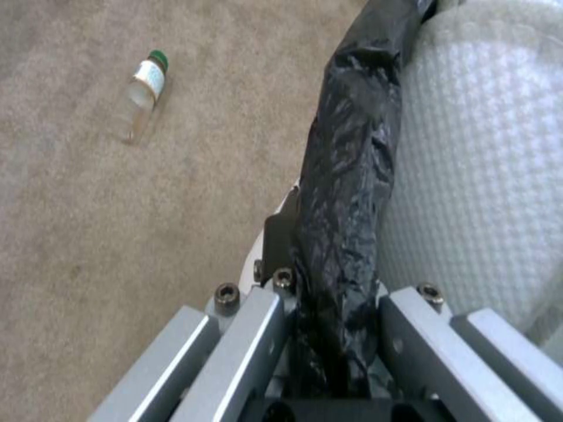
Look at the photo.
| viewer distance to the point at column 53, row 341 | 14.6 inches. |
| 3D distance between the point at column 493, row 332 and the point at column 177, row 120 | 23.0 inches. |
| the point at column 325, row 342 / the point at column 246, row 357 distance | 1.2 inches. |
